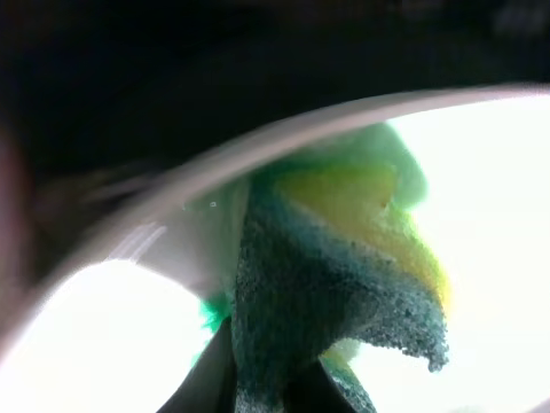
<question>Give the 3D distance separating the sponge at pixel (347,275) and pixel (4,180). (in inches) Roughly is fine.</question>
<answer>3</answer>
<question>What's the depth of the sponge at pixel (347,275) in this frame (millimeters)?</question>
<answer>69</answer>
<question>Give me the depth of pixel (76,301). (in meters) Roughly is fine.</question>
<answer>0.09</answer>
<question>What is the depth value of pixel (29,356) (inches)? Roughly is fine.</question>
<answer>4</answer>
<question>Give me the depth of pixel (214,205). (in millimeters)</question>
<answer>81</answer>
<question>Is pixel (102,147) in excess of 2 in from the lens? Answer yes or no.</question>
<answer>Yes.</answer>
